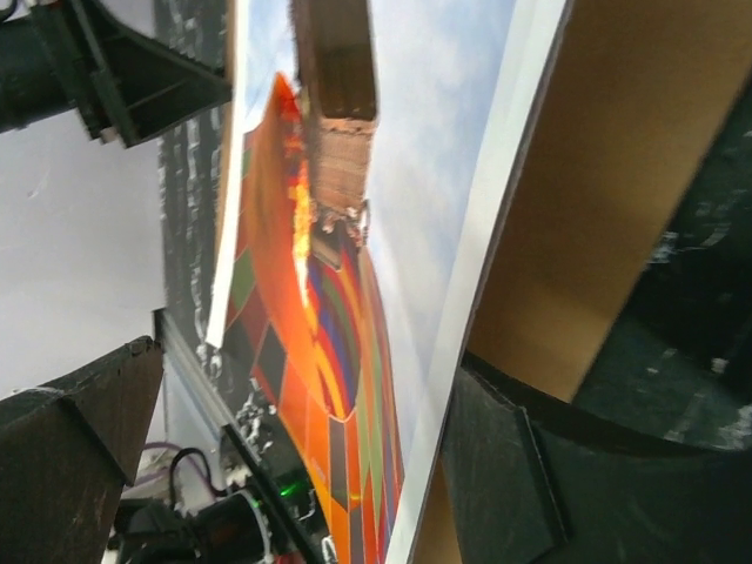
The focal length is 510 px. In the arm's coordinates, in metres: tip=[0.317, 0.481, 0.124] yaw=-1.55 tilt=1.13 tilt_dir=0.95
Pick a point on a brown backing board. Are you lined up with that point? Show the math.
Brown backing board: at (657, 58)
Spot straight below the gripper: (507, 295)
Error right in the picture ≈ 0.040 m
Error up in the picture ≈ 0.080 m
Picture right, in the arm's axes = (cos(yaw), sin(yaw)) = (cos(-1.55), sin(-1.55)) = (0.021, -1.000)
Picture up, in the arm's axes = (-sin(yaw), cos(yaw)) = (1.000, 0.021)
Move = error right × picture right + error up × picture up = 0.040 × (0.021, -1.000) + 0.080 × (1.000, 0.021) = (0.081, -0.038) m
Target = tip + move = (0.317, 0.481) + (0.081, -0.038) = (0.398, 0.443) m
Distance to move = √(0.081² + (-0.038)²) = 0.089 m
Lined up (within 0.02 m)? 0.089 ≥ 0.02, so no
